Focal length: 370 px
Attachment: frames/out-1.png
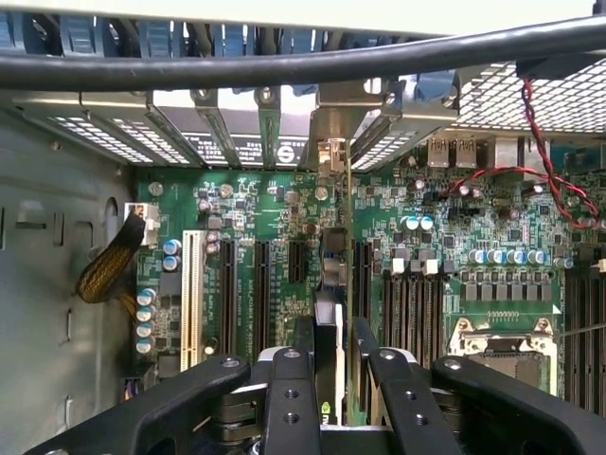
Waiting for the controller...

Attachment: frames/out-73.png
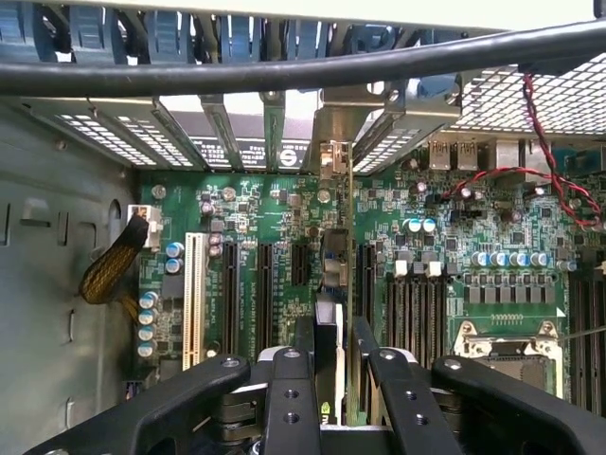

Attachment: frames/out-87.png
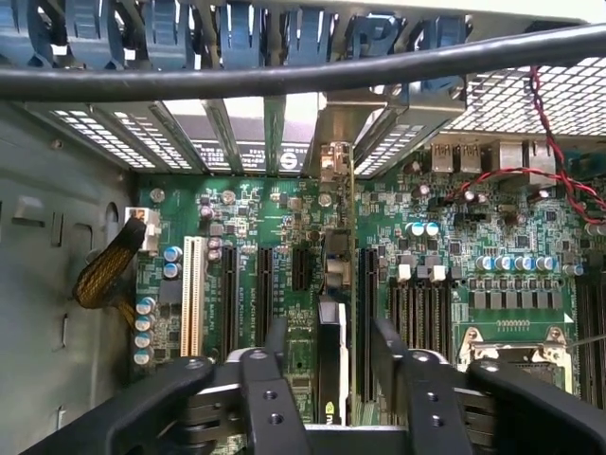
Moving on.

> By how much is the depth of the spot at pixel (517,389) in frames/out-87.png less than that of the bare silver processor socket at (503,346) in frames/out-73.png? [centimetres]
14.8 cm
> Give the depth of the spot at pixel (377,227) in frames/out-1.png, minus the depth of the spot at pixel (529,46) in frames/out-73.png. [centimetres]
14.9 cm
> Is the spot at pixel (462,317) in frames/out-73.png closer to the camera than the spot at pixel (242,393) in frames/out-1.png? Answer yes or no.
no
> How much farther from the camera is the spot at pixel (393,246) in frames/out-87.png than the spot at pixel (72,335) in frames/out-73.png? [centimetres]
6.8 cm
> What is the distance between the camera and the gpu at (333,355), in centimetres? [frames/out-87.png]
14.3 cm
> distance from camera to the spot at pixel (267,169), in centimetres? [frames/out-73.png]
22.6 cm
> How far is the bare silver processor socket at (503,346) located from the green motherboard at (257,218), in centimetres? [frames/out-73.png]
17.7 cm
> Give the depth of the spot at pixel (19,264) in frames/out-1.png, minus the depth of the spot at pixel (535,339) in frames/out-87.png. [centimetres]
-10.3 cm
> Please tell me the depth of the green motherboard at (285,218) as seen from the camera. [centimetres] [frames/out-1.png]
23.1 cm
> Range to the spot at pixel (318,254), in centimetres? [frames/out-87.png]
22.6 cm
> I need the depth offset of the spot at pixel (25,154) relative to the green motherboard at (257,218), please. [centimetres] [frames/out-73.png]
-10.1 cm
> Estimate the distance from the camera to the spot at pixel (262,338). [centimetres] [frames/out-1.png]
22.4 cm
